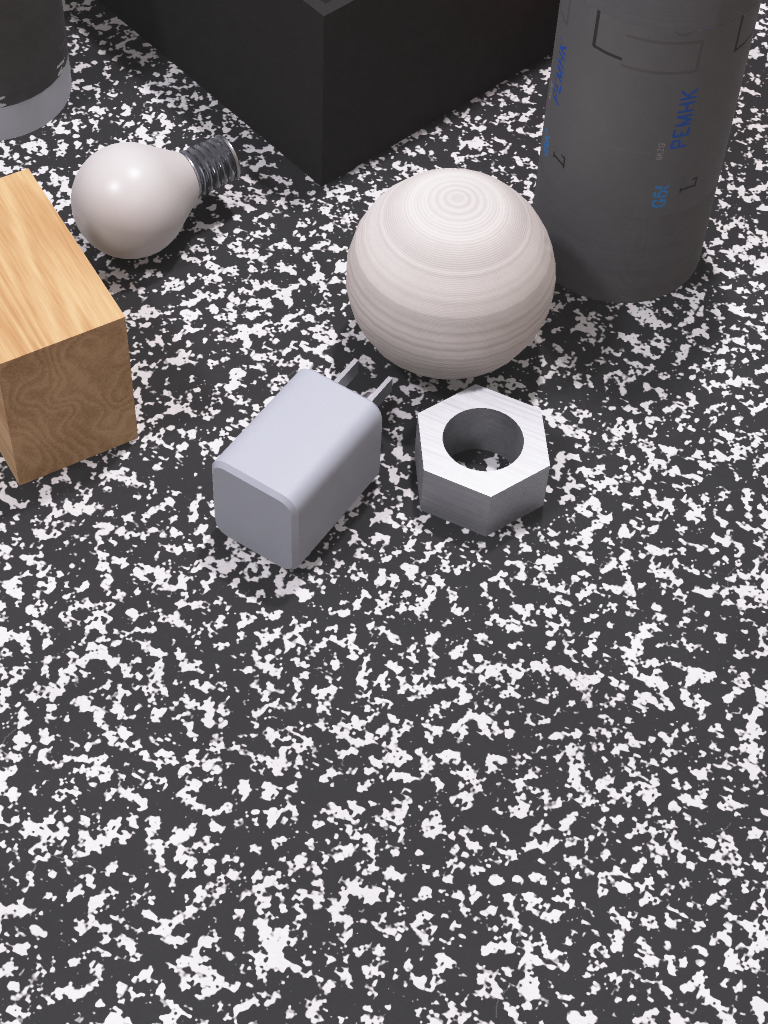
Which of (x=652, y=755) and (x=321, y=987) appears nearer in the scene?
(x=321, y=987)

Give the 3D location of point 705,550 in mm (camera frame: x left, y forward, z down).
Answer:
(-99, 587, 12)

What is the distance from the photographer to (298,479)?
55.3cm

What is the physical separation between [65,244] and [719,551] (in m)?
0.220

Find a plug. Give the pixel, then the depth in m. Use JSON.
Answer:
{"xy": [299, 465], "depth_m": 0.556}

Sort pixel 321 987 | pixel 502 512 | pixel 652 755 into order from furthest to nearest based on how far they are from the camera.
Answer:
pixel 502 512, pixel 652 755, pixel 321 987

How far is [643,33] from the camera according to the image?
0.558 meters

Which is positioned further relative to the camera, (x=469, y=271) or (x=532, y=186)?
(x=532, y=186)

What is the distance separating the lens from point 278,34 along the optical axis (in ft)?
2.115

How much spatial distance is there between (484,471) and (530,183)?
15.0 cm

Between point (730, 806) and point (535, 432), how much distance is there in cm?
12.9

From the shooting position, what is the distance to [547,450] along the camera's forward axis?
582mm

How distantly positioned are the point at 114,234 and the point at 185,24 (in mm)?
107

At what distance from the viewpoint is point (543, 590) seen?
57.6cm

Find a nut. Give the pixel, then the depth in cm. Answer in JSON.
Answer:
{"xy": [491, 432], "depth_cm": 60.0}

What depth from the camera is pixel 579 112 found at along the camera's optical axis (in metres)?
0.594

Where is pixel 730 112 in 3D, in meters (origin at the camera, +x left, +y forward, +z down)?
(-0.109, 0.599, -0.125)

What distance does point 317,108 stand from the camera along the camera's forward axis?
0.651 metres

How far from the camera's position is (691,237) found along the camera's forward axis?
2.083 feet
